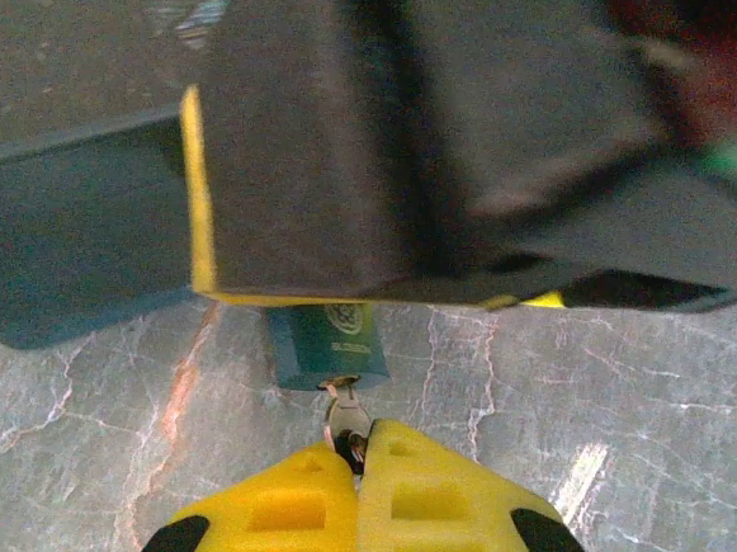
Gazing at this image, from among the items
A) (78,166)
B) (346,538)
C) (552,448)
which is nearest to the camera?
(346,538)

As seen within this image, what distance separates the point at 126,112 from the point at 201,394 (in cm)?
8.1

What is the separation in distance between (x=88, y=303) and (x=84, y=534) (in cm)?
5.6

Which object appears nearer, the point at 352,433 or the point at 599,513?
the point at 352,433

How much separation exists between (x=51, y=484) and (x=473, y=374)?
0.117 meters

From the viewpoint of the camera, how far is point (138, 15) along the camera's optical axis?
0.094 m

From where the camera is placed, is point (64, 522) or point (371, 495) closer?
point (371, 495)

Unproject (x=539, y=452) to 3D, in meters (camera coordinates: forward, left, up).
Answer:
(0.144, -0.049, -0.050)

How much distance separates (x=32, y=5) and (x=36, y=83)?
0.020 metres

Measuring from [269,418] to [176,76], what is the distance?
9.0 cm

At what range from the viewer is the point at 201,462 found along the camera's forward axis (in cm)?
12.9

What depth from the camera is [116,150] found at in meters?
0.084

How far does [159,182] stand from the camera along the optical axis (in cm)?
9.6

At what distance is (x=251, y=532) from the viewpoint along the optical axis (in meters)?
0.062

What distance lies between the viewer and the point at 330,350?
10.4cm

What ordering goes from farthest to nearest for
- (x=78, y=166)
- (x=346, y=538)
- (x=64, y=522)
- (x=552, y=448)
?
(x=552, y=448)
(x=64, y=522)
(x=78, y=166)
(x=346, y=538)

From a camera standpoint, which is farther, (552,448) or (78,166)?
(552,448)

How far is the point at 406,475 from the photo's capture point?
7.4 cm

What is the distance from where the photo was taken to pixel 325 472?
0.076 m

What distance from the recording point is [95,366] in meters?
0.135

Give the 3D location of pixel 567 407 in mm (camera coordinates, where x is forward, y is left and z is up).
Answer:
(150, -59, -39)

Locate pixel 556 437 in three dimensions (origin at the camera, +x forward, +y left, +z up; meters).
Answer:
(0.146, -0.054, -0.047)

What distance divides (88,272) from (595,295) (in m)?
0.105
